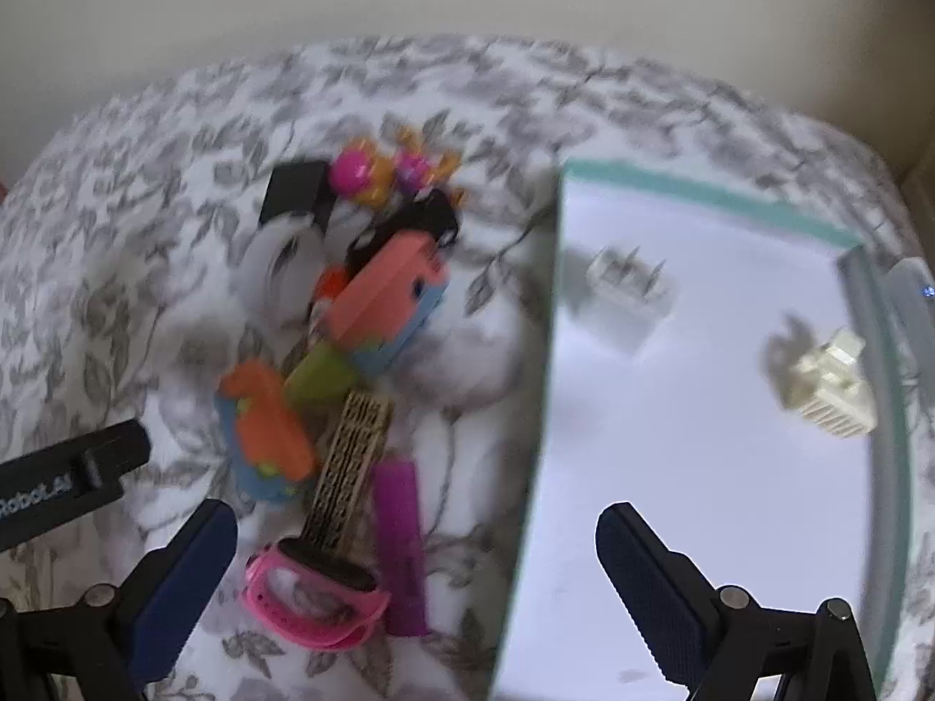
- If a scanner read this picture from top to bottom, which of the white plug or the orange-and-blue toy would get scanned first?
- The white plug
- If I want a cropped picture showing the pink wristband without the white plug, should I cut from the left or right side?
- Right
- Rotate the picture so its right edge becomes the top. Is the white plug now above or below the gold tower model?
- Above
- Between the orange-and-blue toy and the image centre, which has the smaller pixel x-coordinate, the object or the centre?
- The object
